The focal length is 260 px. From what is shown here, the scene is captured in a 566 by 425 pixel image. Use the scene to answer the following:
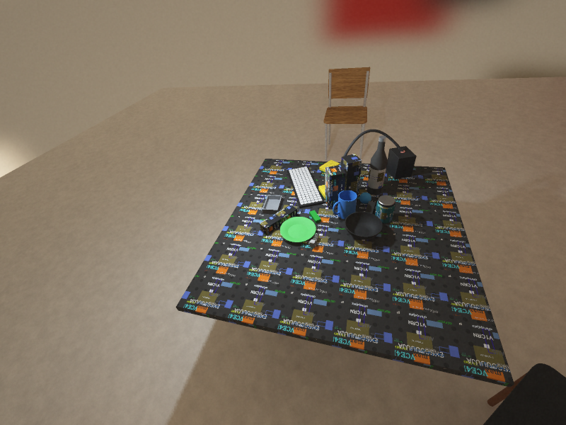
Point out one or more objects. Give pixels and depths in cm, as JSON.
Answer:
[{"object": "tray", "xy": [272, 204], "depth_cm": 138.4}, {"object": "mug", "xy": [345, 205], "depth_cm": 119.5}, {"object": "box", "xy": [334, 184], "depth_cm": 121.9}]

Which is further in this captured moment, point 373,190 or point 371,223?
point 373,190

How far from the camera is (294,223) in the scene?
1254 millimetres

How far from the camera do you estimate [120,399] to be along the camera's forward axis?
142.4 centimetres

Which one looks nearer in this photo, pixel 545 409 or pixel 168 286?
pixel 545 409

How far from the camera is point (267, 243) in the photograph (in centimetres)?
118.5

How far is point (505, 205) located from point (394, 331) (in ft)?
6.833

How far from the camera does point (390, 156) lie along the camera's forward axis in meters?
1.441

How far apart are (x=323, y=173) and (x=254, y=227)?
1.844 feet

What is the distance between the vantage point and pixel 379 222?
115.0 centimetres

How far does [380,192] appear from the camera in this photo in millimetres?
1361

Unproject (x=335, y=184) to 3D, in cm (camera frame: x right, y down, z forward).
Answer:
(24.4, -12.9, 122.0)

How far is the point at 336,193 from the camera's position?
125.4 cm

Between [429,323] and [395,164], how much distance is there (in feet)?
2.745

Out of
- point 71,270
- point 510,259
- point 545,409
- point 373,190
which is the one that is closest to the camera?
point 545,409

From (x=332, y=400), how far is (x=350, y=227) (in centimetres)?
88.8

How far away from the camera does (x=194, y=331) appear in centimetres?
166.4

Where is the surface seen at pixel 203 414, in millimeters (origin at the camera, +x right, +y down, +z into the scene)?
(-402, 1020, 1334)
